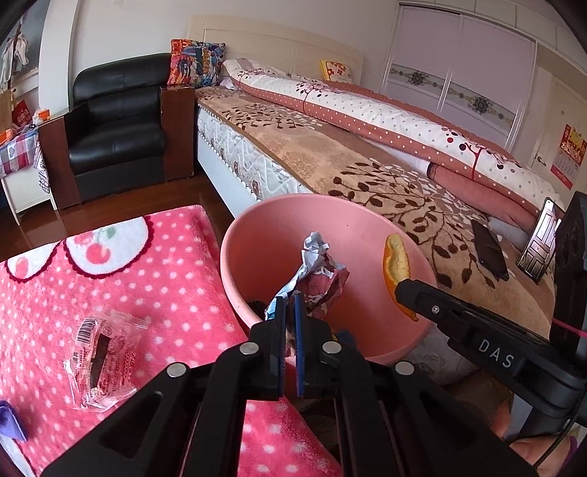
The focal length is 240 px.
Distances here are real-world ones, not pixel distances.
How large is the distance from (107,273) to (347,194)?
1.218 ft

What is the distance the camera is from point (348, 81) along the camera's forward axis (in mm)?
1826

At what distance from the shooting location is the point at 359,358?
2.76 inches

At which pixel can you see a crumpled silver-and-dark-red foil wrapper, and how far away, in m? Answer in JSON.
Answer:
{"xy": [319, 269], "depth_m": 0.142}

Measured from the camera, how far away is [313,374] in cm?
6.8

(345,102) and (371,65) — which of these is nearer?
(345,102)

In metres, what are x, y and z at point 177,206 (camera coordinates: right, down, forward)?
(-0.572, -0.158, 1.055)

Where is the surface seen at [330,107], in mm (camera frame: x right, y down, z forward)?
(119, -416, 660)

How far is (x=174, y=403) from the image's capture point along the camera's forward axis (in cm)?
4.7

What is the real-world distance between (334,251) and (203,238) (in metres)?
0.18

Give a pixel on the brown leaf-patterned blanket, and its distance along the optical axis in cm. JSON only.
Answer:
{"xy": [365, 174], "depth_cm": 43.9}

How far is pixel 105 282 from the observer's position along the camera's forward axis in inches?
6.89

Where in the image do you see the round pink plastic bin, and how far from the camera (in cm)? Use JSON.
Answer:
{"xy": [346, 219], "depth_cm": 31.4}

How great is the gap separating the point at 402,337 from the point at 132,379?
0.24 m

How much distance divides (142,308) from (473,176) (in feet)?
1.95

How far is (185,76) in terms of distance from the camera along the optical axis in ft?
3.71

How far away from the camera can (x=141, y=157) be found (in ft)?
3.24

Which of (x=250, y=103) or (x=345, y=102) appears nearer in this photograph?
(x=345, y=102)

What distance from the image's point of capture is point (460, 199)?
0.44m

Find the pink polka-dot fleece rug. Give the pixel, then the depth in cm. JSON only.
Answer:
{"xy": [155, 288], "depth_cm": 18.7}

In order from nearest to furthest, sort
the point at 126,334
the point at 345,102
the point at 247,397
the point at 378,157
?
1. the point at 247,397
2. the point at 126,334
3. the point at 378,157
4. the point at 345,102
